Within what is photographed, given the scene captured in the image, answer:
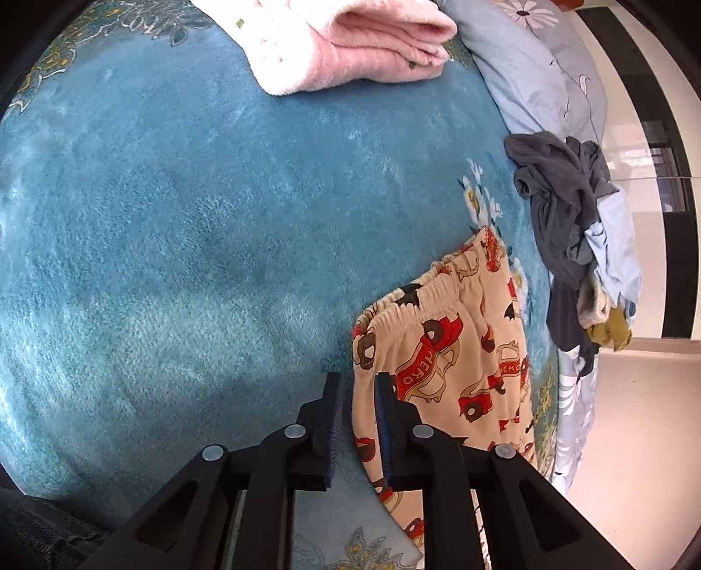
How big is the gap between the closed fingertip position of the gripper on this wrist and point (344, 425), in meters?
0.05

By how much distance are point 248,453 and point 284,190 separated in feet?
0.44

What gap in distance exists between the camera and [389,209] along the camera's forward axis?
7.50 inches

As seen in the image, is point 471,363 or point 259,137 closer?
point 259,137

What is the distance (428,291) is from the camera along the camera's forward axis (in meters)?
0.19

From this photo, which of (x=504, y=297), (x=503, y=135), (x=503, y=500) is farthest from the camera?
(x=503, y=135)

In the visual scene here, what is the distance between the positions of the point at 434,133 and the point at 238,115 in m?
0.20

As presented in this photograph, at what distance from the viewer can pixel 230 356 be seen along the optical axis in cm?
12.7

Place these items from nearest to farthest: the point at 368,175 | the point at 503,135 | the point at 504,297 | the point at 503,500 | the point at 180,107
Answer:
the point at 503,500 → the point at 180,107 → the point at 368,175 → the point at 504,297 → the point at 503,135

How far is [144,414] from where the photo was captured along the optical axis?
3.79 inches

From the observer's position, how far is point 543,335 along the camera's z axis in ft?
1.30

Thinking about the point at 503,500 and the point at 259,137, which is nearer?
the point at 503,500

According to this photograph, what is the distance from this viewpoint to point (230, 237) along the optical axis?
126mm

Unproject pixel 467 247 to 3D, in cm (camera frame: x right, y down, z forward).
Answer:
(10.2, -5.5, 22.7)

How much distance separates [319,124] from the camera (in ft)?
0.51

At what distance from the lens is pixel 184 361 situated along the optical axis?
0.11 m

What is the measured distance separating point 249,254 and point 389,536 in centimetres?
26.5

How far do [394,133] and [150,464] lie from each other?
0.950 feet

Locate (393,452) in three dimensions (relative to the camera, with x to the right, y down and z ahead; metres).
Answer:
(0.012, 0.044, 0.073)

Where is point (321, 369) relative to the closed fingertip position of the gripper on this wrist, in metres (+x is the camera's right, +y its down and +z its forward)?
(-0.020, 0.002, 0.028)

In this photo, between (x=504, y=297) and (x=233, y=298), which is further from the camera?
(x=504, y=297)

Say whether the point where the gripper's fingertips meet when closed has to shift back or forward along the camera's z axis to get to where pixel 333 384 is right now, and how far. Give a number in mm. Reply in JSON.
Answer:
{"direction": "back", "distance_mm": 24}

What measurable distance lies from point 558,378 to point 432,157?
0.58 m

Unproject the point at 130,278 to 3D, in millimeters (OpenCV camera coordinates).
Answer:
(-106, -14, 94)

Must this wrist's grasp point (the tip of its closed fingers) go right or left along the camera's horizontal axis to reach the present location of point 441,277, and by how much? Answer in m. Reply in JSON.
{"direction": "right", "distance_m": 0.067}

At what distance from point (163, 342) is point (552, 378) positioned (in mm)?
651

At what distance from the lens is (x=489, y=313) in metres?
0.24
